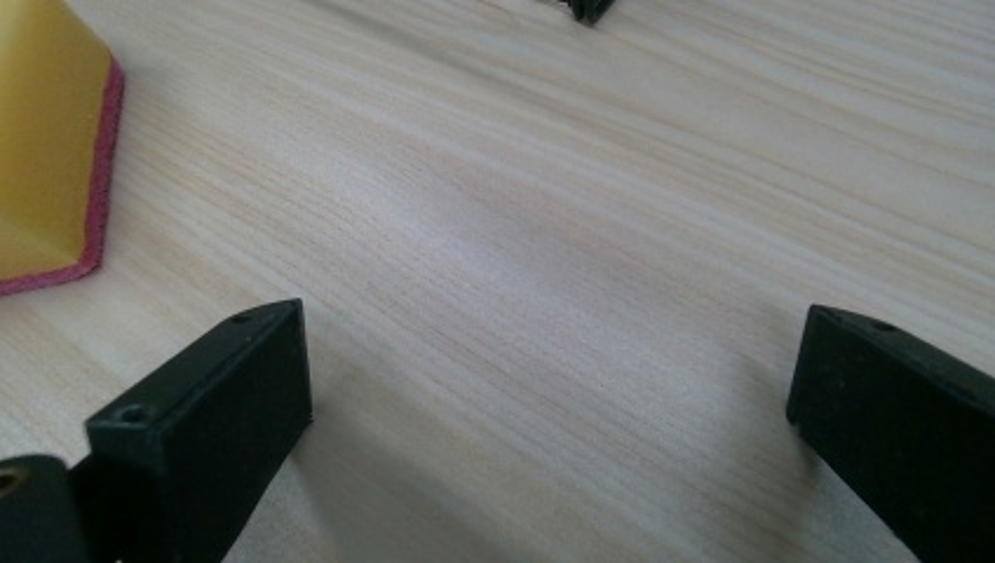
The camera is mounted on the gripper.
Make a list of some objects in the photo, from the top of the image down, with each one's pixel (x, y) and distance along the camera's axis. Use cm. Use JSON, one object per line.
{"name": "yellow sponge", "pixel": [62, 87], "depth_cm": 11.4}
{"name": "black plastic part", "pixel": [904, 423], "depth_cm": 7.3}
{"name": "black plastic part", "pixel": [177, 465], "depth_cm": 6.1}

